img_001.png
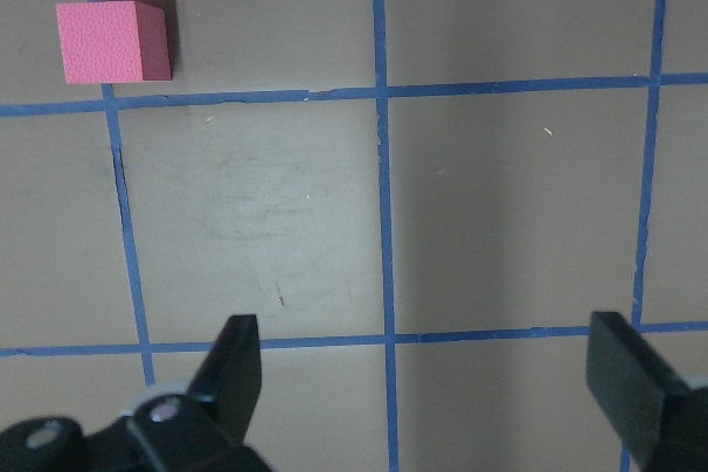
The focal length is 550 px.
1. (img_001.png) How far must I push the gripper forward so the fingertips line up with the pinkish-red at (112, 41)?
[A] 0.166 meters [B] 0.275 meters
[B]
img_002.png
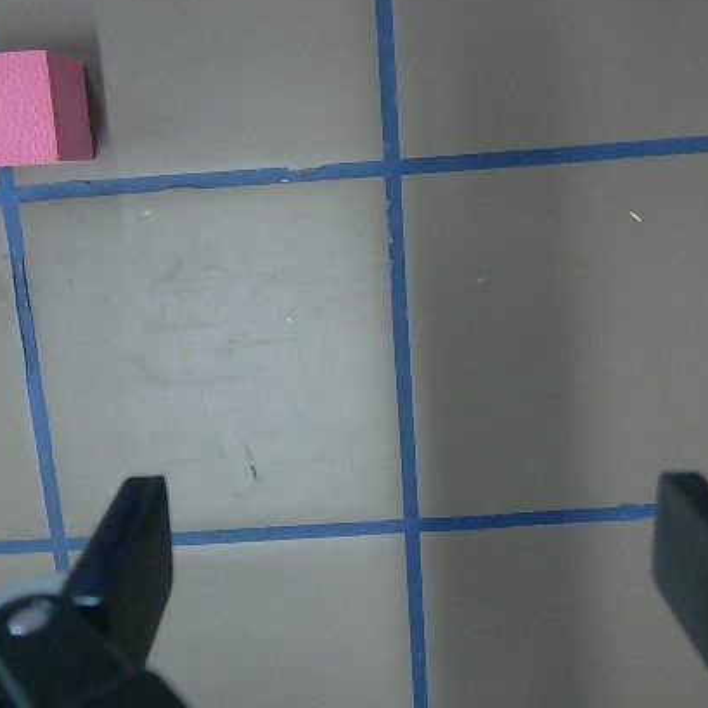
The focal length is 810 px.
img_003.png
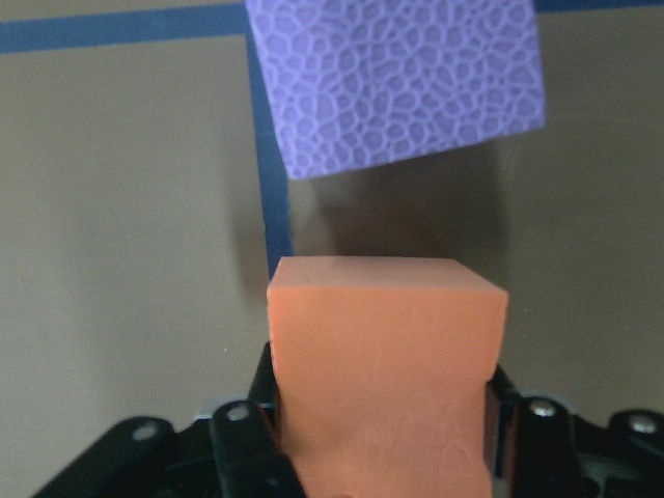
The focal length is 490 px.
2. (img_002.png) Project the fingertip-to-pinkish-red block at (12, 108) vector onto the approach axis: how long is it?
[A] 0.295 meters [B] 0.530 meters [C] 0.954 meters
[A]
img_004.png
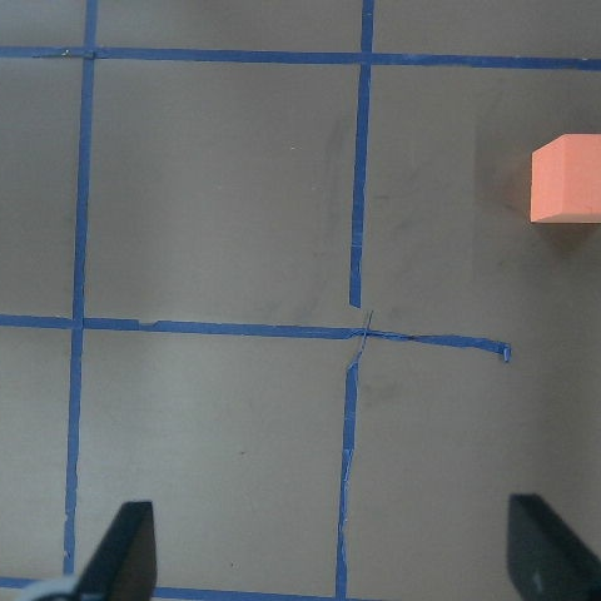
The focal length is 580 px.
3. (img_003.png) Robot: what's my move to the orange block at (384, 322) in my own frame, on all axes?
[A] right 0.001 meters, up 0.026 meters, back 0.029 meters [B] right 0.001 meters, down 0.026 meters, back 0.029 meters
[A]
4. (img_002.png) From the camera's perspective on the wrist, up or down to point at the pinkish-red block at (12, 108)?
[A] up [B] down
[A]
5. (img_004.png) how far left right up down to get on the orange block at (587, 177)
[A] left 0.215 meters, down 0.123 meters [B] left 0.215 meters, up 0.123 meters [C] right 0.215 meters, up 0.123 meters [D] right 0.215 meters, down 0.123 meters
[C]
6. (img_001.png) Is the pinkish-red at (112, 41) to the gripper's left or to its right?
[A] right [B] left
[B]
